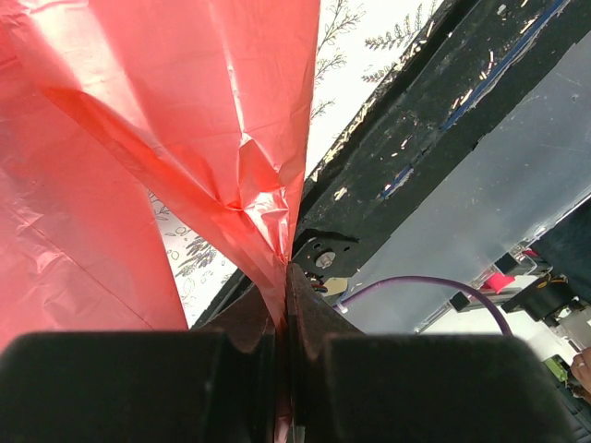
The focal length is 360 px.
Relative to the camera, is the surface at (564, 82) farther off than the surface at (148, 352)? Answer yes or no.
yes
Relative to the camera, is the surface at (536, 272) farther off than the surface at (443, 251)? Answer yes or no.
yes
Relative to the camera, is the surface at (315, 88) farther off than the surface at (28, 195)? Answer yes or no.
yes
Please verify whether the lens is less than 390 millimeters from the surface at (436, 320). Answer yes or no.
no
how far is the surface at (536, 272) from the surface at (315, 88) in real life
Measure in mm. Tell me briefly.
~777 millimeters
